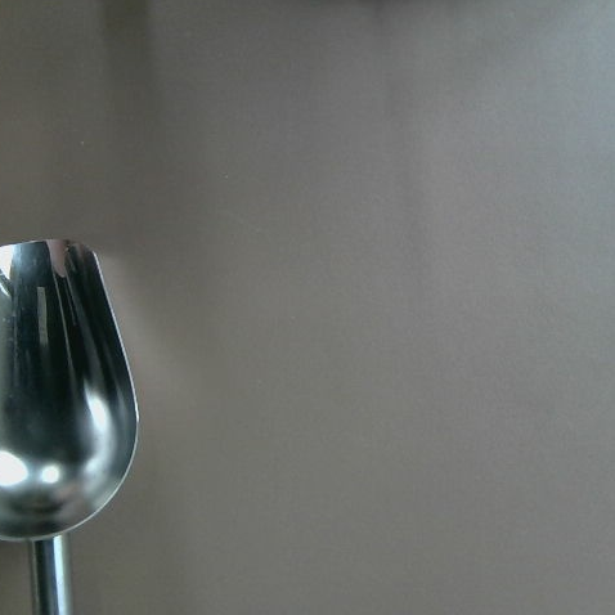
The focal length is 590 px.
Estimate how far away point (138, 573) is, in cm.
32.5
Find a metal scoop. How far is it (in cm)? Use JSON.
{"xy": [34, 431], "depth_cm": 29.9}
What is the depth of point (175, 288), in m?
0.329
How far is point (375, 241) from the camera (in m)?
0.337
